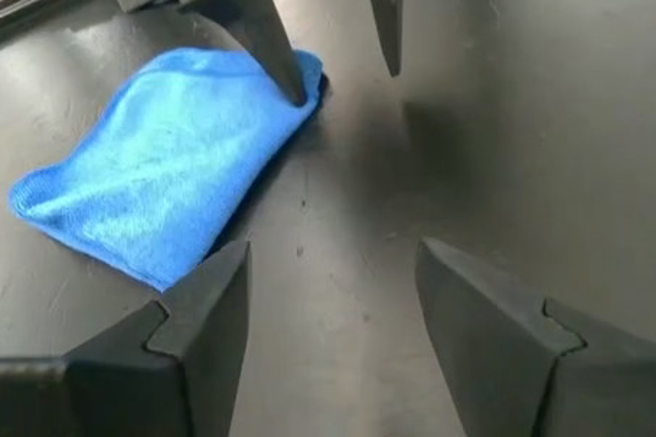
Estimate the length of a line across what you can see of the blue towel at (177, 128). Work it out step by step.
True span ≈ 14.6 cm
Edge pixels: (85, 253), (234, 52)
Span in pixels = sqrt((234 - 85)^2 + (253 - 52)^2) = 250 px
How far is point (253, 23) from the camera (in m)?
0.23
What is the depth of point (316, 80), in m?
0.26
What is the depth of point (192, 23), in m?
0.36
